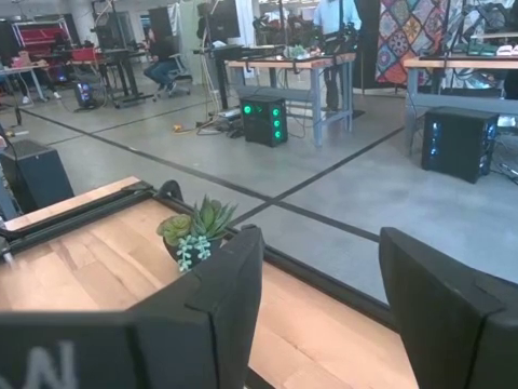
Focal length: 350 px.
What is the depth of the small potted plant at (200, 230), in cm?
57.3
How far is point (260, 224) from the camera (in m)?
2.373
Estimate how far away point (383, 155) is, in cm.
328.3
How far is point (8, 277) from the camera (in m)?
0.637
